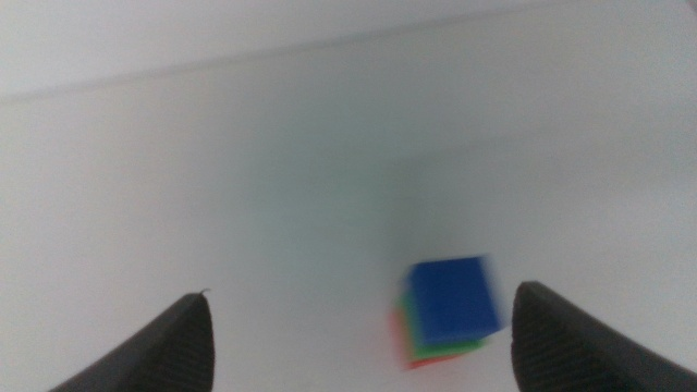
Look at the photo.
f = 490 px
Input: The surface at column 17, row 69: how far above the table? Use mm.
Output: 49 millimeters
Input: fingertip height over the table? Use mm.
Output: 350 millimeters
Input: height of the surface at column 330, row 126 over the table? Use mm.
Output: 0 millimeters
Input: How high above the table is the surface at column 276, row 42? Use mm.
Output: 27 millimeters
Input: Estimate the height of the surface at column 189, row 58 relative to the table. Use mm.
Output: 27 millimeters
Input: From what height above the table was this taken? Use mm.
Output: 471 millimeters
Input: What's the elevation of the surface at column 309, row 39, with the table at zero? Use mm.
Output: 21 millimeters
